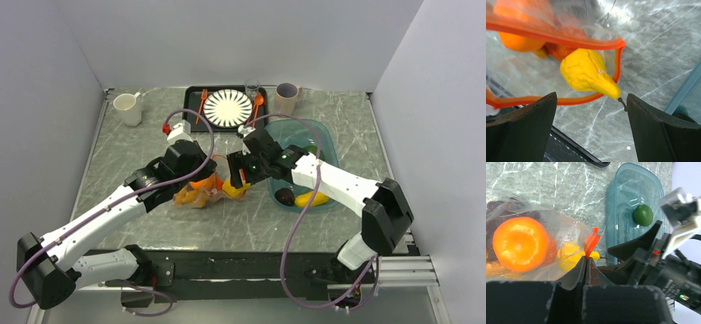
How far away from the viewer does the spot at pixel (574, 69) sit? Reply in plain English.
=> From the lens, the spot at pixel (574, 69) is about 17.9 centimetres away.
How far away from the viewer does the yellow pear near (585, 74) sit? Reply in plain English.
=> From the lens, the yellow pear near (585, 74) is about 17.6 centimetres away.
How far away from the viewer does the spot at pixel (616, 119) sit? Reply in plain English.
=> From the lens, the spot at pixel (616, 119) is about 28.4 centimetres away.
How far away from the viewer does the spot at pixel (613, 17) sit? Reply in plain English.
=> From the lens, the spot at pixel (613, 17) is about 23.7 centimetres away.
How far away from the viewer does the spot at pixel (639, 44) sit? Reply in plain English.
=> From the lens, the spot at pixel (639, 44) is about 23.5 centimetres away.
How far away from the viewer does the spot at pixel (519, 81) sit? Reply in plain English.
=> From the lens, the spot at pixel (519, 81) is about 33.6 centimetres away.
